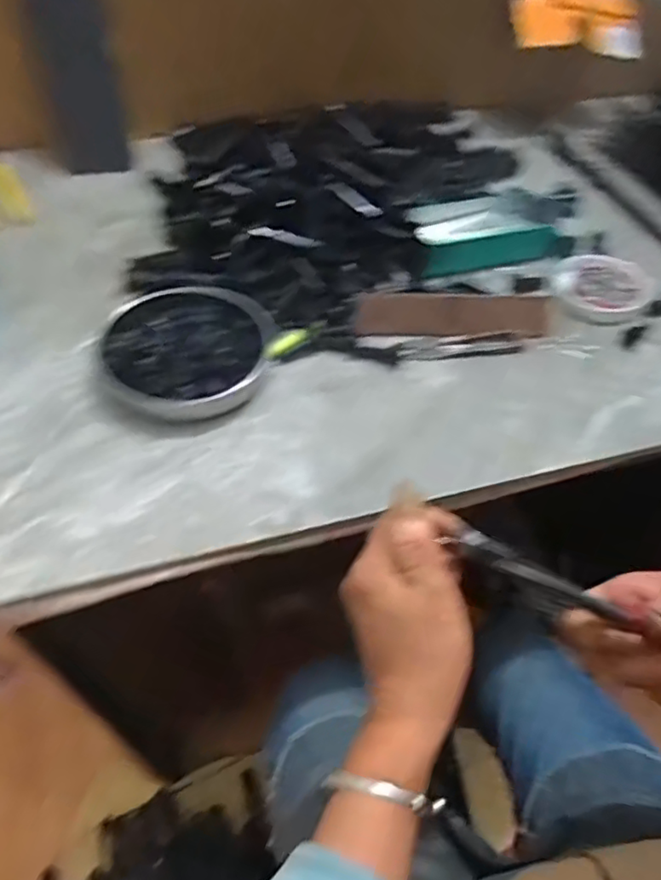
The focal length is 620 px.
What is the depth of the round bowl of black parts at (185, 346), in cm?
52.2
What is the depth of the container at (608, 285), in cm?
65.3
